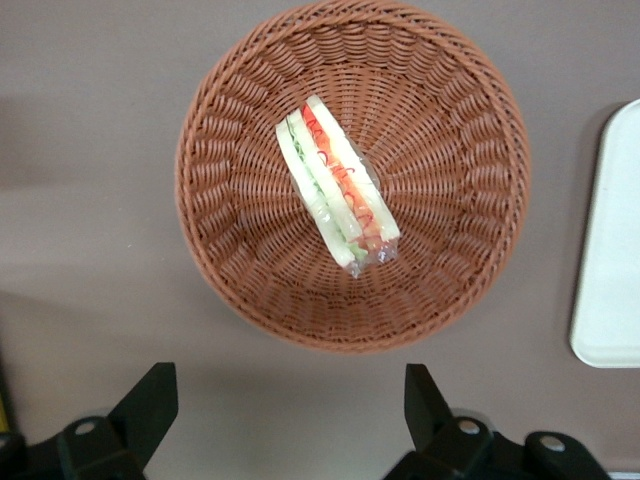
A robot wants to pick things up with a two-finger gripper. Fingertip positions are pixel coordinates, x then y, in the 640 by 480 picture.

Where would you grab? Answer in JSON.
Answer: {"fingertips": [[299, 237], [389, 160]]}

